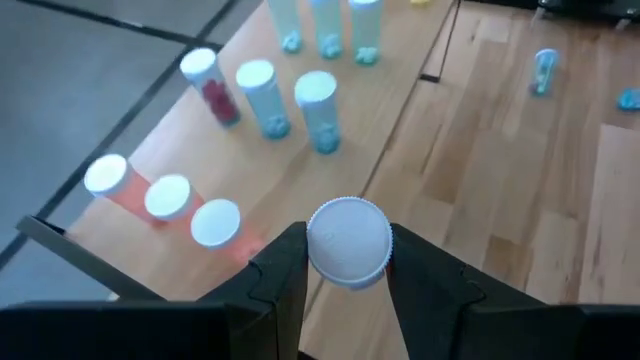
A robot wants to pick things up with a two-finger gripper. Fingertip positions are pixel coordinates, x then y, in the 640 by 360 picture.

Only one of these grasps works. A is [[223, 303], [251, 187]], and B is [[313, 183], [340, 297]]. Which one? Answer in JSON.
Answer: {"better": "A", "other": "misses"}

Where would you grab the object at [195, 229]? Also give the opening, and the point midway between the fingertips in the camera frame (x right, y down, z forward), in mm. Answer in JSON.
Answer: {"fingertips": [[205, 273], [264, 210]], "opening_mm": 49, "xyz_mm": [-51, 35, 191]}

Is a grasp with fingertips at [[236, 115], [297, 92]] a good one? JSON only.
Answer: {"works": true}

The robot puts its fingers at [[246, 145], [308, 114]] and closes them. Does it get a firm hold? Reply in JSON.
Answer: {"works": false, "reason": "slips"}

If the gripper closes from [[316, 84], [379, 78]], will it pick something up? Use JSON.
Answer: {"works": false, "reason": "misses"}

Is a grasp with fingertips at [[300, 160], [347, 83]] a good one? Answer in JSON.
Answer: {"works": true}

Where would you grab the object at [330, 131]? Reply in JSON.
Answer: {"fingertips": [[289, 122], [355, 114]]}

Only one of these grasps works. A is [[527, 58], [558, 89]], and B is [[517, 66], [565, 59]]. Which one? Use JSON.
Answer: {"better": "B", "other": "slips"}

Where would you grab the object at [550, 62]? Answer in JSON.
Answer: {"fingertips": [[516, 70], [569, 76]]}

